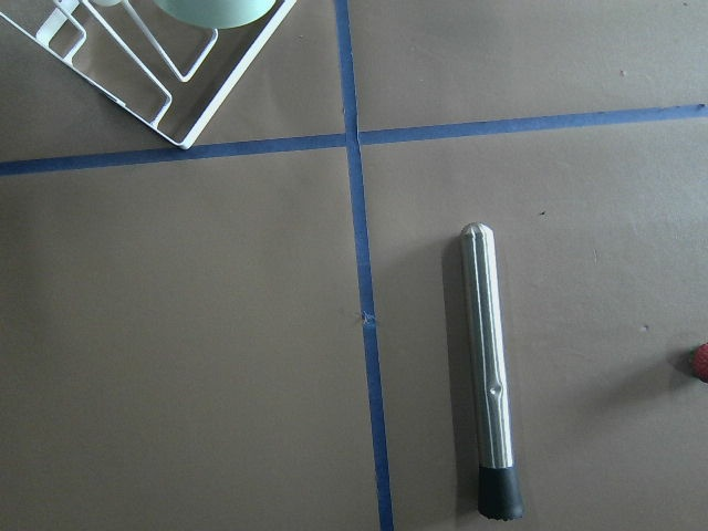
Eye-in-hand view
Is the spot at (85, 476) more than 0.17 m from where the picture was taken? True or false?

true

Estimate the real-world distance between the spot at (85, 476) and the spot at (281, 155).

about 0.276 m

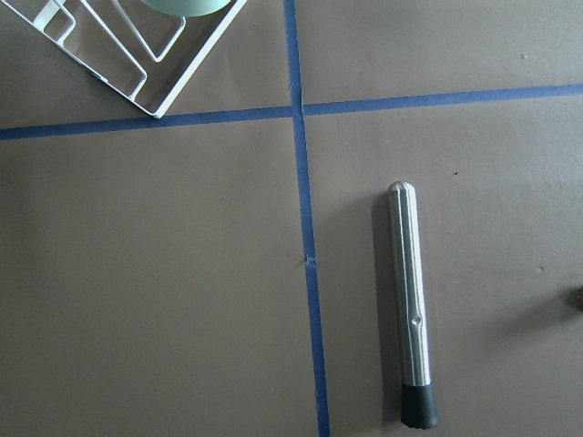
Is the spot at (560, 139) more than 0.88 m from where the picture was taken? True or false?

false

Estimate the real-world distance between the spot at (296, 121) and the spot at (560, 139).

about 0.238 m

